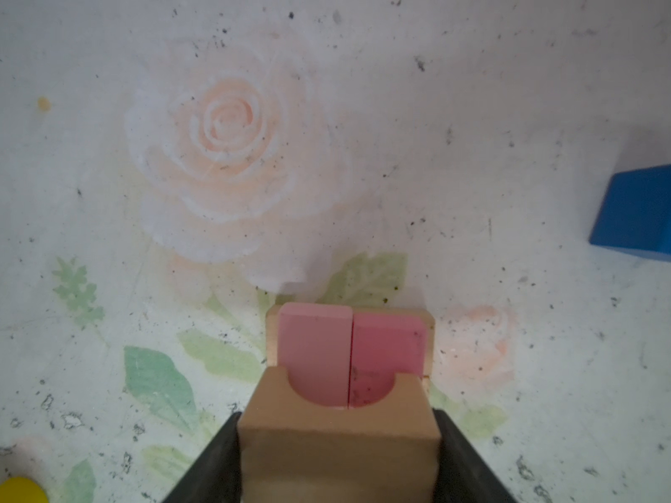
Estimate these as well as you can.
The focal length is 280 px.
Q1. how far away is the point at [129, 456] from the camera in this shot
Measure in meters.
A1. 0.152

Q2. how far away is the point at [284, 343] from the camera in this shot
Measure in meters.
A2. 0.108

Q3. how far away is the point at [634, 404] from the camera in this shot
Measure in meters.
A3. 0.134

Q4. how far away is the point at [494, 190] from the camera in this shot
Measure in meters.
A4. 0.128

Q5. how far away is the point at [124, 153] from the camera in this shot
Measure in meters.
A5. 0.135

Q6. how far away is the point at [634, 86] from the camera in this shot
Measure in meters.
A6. 0.120

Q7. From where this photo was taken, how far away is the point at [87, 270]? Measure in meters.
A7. 0.142

